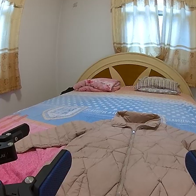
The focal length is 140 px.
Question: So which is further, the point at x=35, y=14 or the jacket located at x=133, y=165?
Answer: The point at x=35, y=14

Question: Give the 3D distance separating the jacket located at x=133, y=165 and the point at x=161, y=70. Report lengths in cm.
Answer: 183.9 cm

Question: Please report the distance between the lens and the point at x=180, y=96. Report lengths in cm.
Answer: 151.1 cm

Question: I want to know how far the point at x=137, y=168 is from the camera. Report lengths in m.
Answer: 0.361 m

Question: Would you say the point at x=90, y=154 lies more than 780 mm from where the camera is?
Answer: No

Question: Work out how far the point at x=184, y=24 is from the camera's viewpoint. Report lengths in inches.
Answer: 63.6 in

